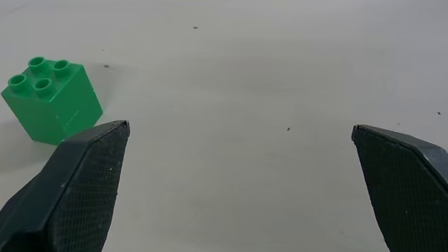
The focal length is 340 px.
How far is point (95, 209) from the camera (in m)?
0.074
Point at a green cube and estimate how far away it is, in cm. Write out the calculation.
Location: (52, 99)
Edges: (16, 117), (88, 78)
Size in the image = sqrt((88 - 16)^2 + (117 - 78)^2) = 82 px
True size ≈ 4.7 cm
Depth = focal length * true size / size in the image = 340 * 4.7 / 82 = 19.5 cm
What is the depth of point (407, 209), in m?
0.074
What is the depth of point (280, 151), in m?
0.176
